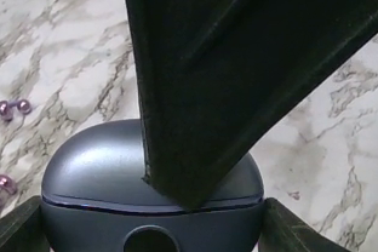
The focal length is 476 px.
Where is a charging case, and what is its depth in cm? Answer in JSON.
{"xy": [111, 171], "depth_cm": 12.4}
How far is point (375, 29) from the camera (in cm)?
9.0
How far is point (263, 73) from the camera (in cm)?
10.3
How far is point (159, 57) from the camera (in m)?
0.102
